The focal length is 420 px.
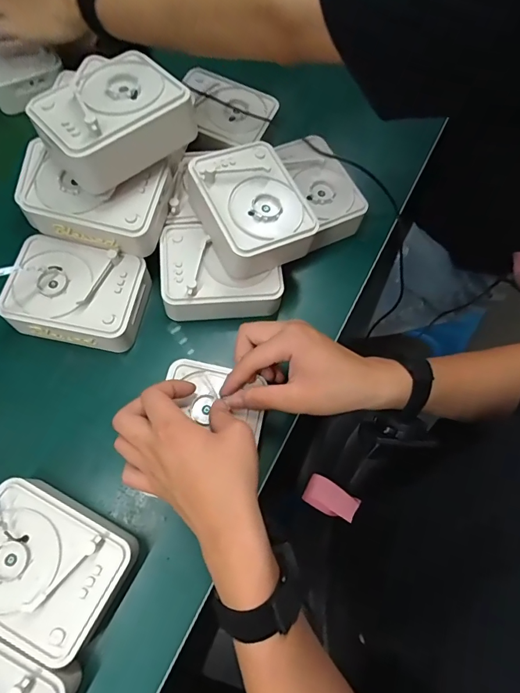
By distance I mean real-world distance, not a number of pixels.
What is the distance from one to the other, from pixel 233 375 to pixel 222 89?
14.83 inches

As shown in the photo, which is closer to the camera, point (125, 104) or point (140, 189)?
point (125, 104)

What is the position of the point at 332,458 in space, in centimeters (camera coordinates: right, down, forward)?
(10.1, 15.7, 58.2)

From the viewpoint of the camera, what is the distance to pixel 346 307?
55.6 cm

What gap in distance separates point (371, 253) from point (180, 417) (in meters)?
0.341

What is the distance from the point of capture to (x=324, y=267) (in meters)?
0.526

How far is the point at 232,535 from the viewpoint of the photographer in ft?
0.939

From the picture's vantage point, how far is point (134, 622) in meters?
0.364

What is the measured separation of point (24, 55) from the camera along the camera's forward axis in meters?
0.525

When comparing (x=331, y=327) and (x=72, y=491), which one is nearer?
(x=72, y=491)

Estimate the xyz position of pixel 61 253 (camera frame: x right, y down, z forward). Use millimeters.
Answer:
(-201, -95, 424)

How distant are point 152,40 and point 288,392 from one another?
402 mm

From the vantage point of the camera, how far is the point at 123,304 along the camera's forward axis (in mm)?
414

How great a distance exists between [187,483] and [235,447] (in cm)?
4.2

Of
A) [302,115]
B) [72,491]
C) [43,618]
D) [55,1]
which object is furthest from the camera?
[302,115]

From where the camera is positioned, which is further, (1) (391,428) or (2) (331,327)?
(2) (331,327)

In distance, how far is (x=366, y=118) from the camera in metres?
0.538

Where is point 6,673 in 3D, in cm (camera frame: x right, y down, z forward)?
(-18.5, 23.8, 30.3)

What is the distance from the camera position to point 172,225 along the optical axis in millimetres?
448

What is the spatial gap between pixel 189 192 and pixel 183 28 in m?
0.154

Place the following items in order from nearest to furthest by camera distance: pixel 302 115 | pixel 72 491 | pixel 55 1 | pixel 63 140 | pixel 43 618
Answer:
pixel 43 618, pixel 63 140, pixel 72 491, pixel 55 1, pixel 302 115

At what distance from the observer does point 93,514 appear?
384mm

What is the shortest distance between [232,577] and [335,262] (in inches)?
14.85
